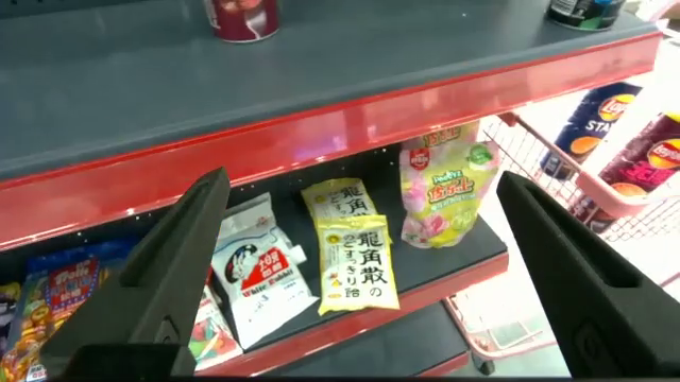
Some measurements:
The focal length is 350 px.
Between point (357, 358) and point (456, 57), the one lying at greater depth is point (357, 358).
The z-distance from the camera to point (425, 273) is 63.1cm.
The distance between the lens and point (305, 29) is 35.3cm.
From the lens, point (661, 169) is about 47.7cm away.
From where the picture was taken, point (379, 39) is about 32.6cm away.
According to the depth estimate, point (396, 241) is 67.5cm from the camera.
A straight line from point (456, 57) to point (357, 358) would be 83.0cm long.
